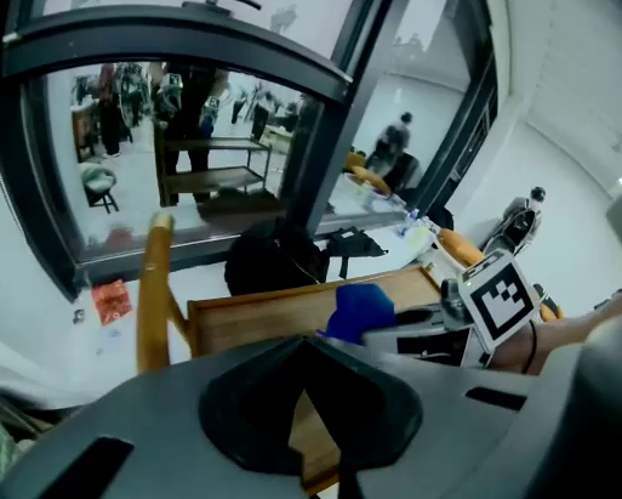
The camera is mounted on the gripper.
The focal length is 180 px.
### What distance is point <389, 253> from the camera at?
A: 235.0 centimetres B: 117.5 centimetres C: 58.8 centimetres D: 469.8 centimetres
B

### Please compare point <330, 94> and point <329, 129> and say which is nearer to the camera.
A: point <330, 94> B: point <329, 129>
A

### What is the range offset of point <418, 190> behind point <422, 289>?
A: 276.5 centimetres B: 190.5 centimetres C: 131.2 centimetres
C

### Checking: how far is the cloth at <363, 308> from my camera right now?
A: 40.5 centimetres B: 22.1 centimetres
B

